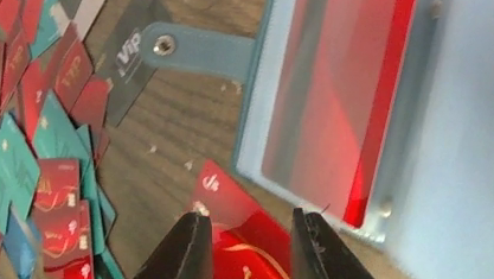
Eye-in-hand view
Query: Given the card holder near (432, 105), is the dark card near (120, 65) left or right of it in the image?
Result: left
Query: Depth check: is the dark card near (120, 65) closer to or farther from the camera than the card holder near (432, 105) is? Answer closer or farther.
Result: farther
